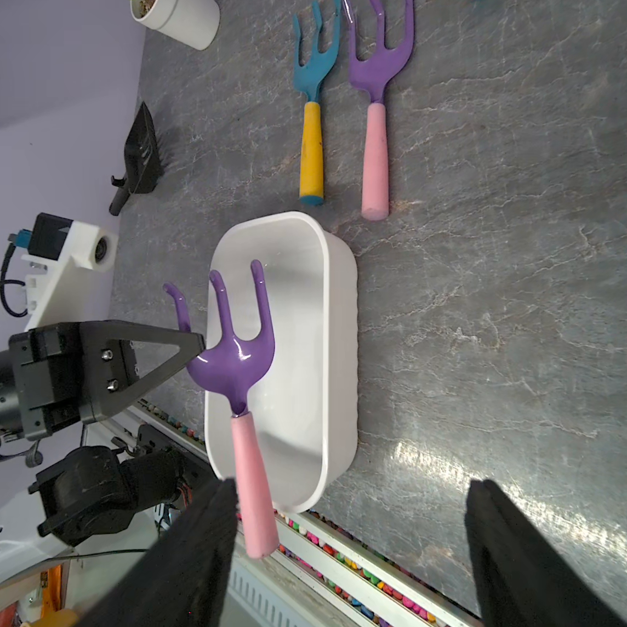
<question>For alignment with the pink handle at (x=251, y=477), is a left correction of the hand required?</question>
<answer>yes</answer>
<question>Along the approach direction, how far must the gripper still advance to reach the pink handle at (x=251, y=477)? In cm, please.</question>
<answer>about 12.3 centimeters</answer>
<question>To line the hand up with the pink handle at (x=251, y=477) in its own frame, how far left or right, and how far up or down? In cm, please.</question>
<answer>left: 7.2 centimeters / down: 14.5 centimeters</answer>
